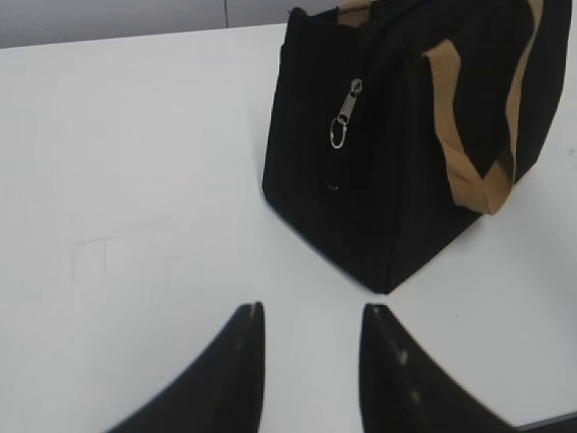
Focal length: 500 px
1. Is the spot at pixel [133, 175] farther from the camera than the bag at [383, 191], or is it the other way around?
The spot at pixel [133, 175]
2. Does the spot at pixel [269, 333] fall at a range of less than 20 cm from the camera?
Nope
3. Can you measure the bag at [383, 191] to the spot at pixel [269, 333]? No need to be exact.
~13 cm
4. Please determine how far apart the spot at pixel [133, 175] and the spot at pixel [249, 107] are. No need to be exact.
~15 cm
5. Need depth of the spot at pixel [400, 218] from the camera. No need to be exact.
~33 cm
